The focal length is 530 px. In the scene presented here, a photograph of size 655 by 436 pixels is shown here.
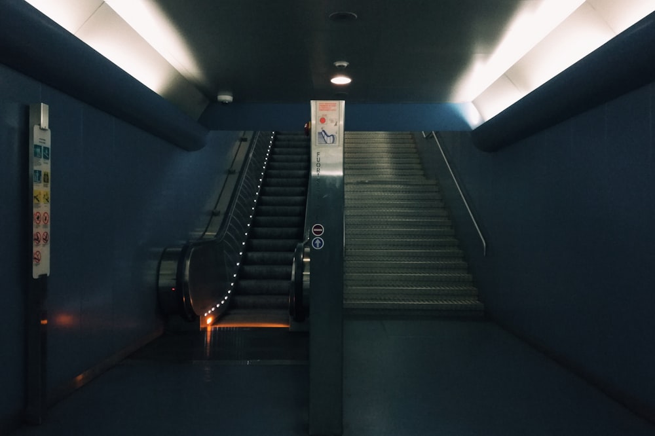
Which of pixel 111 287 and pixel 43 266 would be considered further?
pixel 111 287

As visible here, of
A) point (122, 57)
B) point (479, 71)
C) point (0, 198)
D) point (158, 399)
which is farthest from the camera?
point (479, 71)

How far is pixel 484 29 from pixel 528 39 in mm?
655

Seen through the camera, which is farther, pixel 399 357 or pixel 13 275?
pixel 399 357

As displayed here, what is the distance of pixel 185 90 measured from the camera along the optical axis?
6359 millimetres

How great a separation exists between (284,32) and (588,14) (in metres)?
2.54

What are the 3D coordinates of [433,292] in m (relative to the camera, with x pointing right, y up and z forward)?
(1.57, -1.10, 7.80)

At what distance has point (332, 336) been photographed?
343 cm

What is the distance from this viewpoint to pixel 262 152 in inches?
450

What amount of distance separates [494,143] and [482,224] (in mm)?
1583

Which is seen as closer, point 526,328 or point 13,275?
point 13,275

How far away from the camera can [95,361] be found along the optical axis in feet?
15.0

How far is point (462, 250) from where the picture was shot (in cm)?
865

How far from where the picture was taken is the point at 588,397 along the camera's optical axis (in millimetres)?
4223

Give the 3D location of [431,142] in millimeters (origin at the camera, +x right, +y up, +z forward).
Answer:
(2087, 1512, 10578)

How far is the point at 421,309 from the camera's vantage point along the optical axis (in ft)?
24.8

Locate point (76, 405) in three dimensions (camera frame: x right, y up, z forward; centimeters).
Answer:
(-184, -138, 389)

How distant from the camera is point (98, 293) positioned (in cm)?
462

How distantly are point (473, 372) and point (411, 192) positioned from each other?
5.71m

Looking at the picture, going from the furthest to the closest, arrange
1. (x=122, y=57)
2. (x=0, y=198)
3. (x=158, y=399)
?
(x=122, y=57), (x=158, y=399), (x=0, y=198)

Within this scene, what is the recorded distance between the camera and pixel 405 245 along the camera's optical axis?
8875mm

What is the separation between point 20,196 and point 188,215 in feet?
12.6

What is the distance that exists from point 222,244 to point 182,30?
3682 mm
